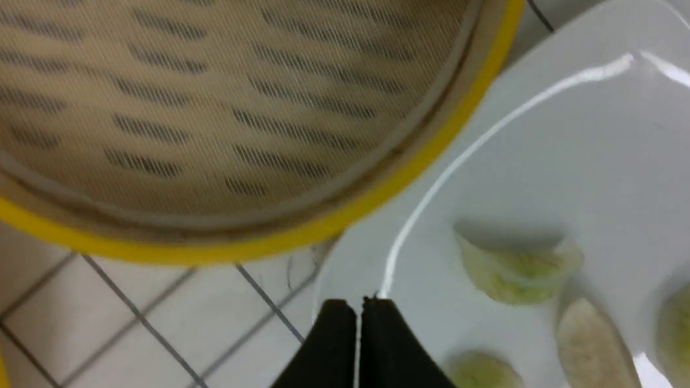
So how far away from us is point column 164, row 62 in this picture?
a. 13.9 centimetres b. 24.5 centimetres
b
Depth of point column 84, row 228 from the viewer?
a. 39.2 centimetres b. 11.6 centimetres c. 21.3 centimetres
c
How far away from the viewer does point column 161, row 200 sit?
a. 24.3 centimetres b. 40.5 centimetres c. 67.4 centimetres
a
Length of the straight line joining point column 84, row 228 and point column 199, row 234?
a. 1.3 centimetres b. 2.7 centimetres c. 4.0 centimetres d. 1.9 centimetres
c
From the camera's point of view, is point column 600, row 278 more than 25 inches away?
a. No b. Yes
a
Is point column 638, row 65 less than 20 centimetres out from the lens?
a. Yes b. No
b
